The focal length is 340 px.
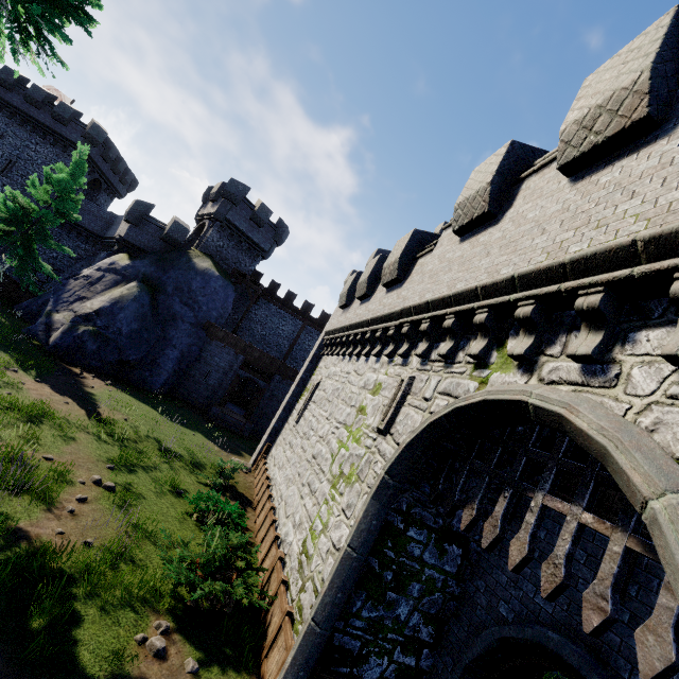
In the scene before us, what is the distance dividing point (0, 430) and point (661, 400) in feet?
46.8

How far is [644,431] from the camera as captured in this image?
314cm

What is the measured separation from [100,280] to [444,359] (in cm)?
2451

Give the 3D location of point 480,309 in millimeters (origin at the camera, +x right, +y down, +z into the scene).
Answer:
(2554, -549, 6168)

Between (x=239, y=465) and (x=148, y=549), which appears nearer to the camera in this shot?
(x=148, y=549)

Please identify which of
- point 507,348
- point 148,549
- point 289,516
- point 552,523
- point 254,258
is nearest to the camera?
point 507,348

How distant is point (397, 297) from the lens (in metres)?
10.6

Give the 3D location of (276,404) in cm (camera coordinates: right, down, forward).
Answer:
(-486, 502, 2614)

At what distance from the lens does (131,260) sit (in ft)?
80.7

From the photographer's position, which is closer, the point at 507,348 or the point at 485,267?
the point at 507,348

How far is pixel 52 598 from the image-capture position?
17.7 ft

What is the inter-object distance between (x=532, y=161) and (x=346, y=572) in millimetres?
9241

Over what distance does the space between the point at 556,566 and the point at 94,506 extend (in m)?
10.2

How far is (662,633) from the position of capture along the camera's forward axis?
2.86 meters

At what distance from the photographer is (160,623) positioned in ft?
21.2

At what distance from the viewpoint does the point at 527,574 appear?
19.5 ft

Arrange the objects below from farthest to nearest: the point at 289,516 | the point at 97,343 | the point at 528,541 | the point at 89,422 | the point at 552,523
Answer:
the point at 97,343, the point at 89,422, the point at 289,516, the point at 552,523, the point at 528,541

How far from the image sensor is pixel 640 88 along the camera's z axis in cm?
446

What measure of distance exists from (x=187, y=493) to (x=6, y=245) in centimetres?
2136

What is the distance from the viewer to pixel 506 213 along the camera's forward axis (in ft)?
22.9

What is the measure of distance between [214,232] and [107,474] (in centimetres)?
2276

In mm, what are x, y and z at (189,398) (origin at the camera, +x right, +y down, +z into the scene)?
(-10861, 4260, 24562)

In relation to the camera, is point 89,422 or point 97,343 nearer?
point 89,422
